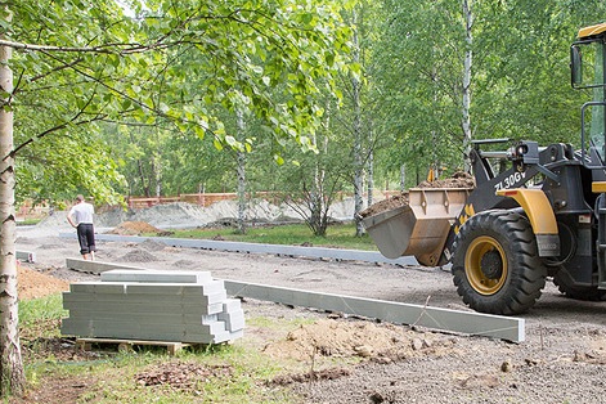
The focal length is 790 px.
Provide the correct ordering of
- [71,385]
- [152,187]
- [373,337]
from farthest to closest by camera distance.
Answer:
[152,187] → [373,337] → [71,385]

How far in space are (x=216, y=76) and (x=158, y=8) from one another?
1.75m

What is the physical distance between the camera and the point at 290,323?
971cm

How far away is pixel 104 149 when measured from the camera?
9241 millimetres

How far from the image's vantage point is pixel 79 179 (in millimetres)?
8932

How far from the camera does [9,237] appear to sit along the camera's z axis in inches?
258

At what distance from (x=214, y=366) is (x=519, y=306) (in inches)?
162

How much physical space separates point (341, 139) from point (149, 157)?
27.1 metres

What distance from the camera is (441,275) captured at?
1455 cm

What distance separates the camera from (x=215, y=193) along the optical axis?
45.9 metres

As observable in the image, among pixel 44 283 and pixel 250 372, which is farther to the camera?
pixel 44 283

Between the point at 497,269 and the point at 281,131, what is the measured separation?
5.93 m

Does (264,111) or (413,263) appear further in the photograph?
(413,263)

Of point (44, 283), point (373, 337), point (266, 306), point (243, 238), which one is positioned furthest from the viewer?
point (243, 238)

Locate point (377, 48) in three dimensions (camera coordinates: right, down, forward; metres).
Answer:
(2.13, -4.30, 22.55)

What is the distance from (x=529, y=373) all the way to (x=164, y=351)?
3667 millimetres

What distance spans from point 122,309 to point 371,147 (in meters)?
18.4

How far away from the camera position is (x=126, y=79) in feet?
16.0

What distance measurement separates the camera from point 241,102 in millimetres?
4755

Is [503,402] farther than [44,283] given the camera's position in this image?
No

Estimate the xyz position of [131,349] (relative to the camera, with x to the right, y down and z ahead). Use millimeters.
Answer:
(-1730, 1511, 8243)

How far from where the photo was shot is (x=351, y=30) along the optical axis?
4995 mm

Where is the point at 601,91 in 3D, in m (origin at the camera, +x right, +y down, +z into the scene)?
(3.60, -1.33, 9.35)
